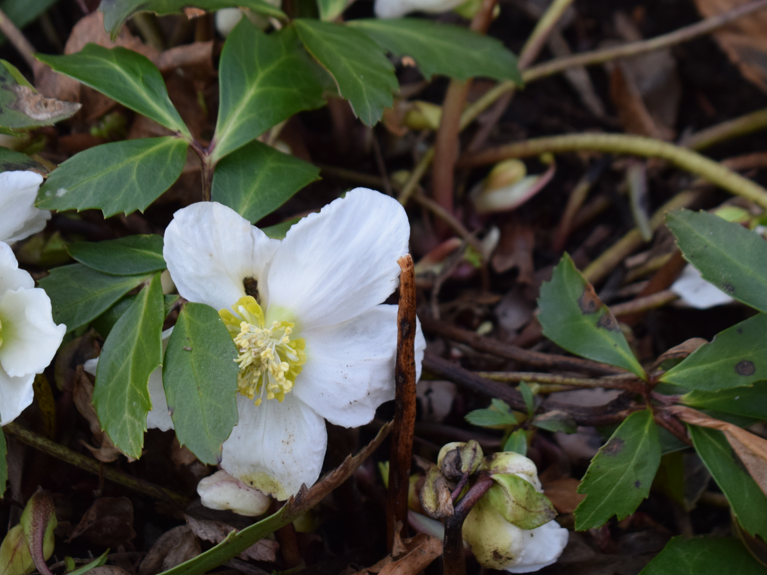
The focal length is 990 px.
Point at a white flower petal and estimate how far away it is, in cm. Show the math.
Location: (338, 261)
Edge pixels: (265, 307), (401, 208)
Span in pixels = sqrt((401 - 265)^2 + (307 - 208)^2) = 168 px
True span: about 4.1 cm
Distance = focal length * true span / span in pixels = 990 * 4.1 / 168 = 24.2 cm
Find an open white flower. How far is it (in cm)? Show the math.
Location: (298, 324)
Edge pixels: (296, 491), (298, 223)
Span in pixels = sqrt((298 - 296)^2 + (491 - 223)^2) = 268 px
True span: about 6.6 cm
Distance = focal length * true span / span in pixels = 990 * 6.6 / 268 = 24.4 cm
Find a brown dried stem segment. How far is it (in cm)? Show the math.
Location: (404, 403)
Edge pixels: (390, 548), (408, 254)
Span in pixels = sqrt((408 - 390)^2 + (548 - 254)^2) = 295 px
True span: about 7.2 cm
Distance = focal length * true span / span in pixels = 990 * 7.2 / 295 = 24.2 cm
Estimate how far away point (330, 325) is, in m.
0.250
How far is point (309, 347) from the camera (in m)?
0.253
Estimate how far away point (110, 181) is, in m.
0.254
